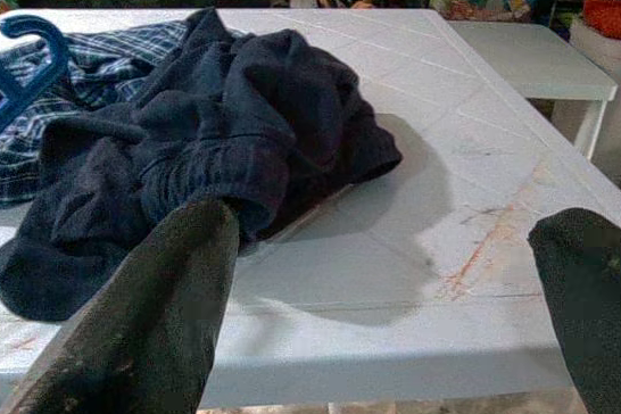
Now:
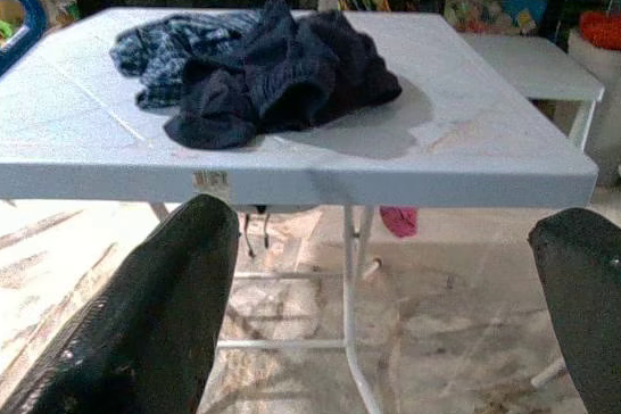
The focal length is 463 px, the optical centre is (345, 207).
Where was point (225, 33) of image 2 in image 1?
[127, 66]
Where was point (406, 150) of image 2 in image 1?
[418, 293]
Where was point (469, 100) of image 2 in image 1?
[500, 161]
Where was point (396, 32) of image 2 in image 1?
[382, 38]
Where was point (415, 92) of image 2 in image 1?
[420, 147]
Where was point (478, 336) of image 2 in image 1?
hidden
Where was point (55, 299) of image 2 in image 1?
out of view
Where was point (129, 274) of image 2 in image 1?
on the gripper
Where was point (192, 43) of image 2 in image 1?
[75, 84]
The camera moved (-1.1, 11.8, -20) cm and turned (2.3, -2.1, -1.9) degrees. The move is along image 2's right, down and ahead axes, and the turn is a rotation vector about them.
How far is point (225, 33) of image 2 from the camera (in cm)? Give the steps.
Same point in image 1: (127, 66)
Lens distortion: small
Without the rotation = (127, 66) rotated by (-2.3, 2.1, 1.9) degrees = (154, 82)
Disparity in x = 154 − 225 = -71 px
Pixels from centre = 154 − 345 = -191 px
Depth = (focal length × move right − pixels from centre × move ahead) / disparity = (463 × (-1.1) − (-191) × (-20)) / (-71) = (-509.3 − 3820) / (-71) = -4329.3 / (-71) = 61.0 cm
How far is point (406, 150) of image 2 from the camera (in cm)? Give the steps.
Same point in image 1: (418, 293)
Lens distortion: small
Without the rotation = (418, 293) rotated by (-2.3, 2.1, 1.9) degrees = (433, 316)
Disparity in y = 316 − 150 = 166 px
Pixels from centre = 316 − 207 = 109 px
Depth = (focal length × move down − pixels from centre × move ahead) / disparity = (463 × 11.8 − 109 × (-20)) / 166 = (5463.4 − (-2180)) / 166 = 7643.4 / 166 = 46.0 cm
